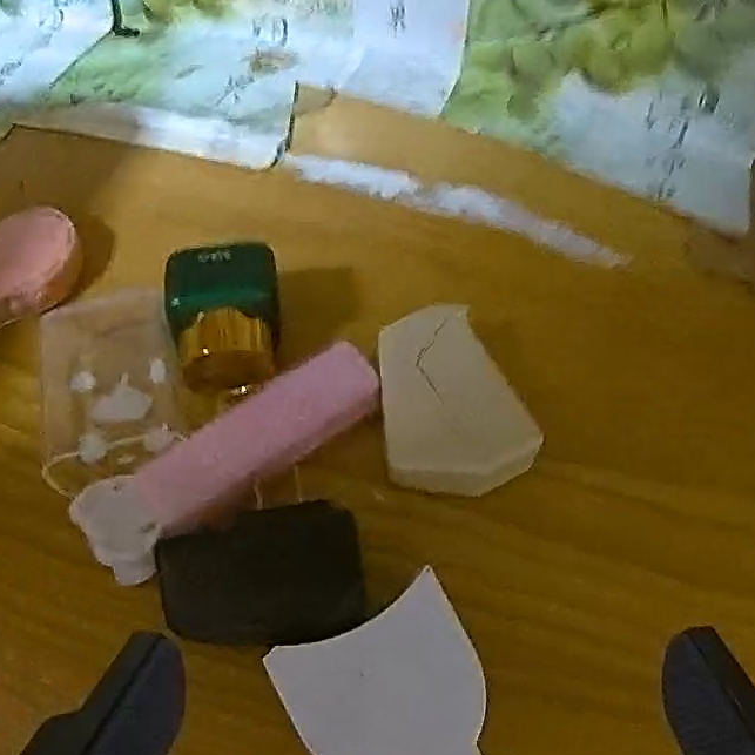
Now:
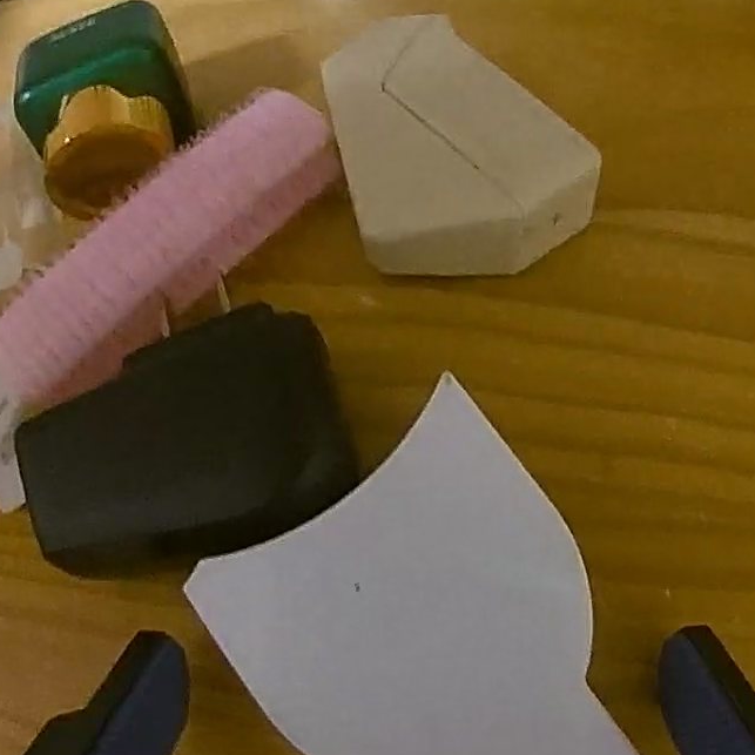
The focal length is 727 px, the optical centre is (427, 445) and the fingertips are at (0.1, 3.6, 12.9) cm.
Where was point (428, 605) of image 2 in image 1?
[398, 690]
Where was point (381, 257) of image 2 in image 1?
[395, 475]
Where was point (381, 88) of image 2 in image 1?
[415, 363]
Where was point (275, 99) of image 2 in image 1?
[344, 349]
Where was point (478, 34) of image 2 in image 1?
[486, 310]
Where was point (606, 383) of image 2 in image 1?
[519, 576]
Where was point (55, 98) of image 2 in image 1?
[197, 309]
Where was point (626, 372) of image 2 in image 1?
[532, 571]
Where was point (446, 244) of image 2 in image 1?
[436, 477]
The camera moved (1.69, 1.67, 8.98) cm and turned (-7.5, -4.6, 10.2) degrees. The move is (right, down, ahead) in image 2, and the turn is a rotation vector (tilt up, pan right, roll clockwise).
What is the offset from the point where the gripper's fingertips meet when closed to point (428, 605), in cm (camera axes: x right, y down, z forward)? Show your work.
Match in image 1: (398, 690)
Lens distortion: small
Without the rotation = (398, 690) rotated by (7.5, 4.6, -10.2) degrees = (490, 585)
Shift in x = 490 − 428 = 62 px
Pixels from centre = 490 − 427 = 63 px
Depth = (focal length × move right − pixels from centre × move ahead) / shift = (727 × 1.69 − 63 × 8.98) / 62 = (1228.63 − 565.74) / 62 = 662.89 / 62 = 10.7 cm
Right of the camera = (x − centre x) × depth / focal length = (428 − 427) × 10.7 / 727 = 0.0 cm
Down from the camera = (y − centre y) × depth / focal length = (605 − 445) × 10.7 / 727 = 2.4 cm
From the fingertips = (right, down, depth) − fingertips = (0.0, 2.4, 10.7) − (0.1, 3.6, 12.9) = (-0.1, -1.2, -2.2) cm
Between the fingers? maybe
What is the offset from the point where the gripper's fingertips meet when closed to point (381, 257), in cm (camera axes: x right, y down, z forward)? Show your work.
Match in image 1: (395, 475)
Lens distortion: small
Without the rotation = (395, 475) rotated by (7.5, 4.6, -10.2) degrees = (451, 380)
Shift in y = 380 − 257 = 123 px
Pixels from centre = 380 − 445 = -65 px
Depth = (focal length × move down − pixels from centre × move ahead) / shift = (727 × 1.67 − (-65) × 8.98) / 123 = (1214.09 − (-583.7)) / 123 = 1797.79 / 123 = 14.6 cm
Right of the camera = (x − centre x) × depth / focal length = (381 − 427) × 14.6 / 727 = -0.9 cm
Down from the camera = (y − centre y) × depth / focal length = (257 − 445) × 14.6 / 727 = -3.8 cm
From the fingertips = (right, down, depth) − fingertips = (-0.9, -3.8, 14.6) − (0.1, 3.6, 12.9) = (-1.0, -7.4, 1.7) cm
Between the fingers? no
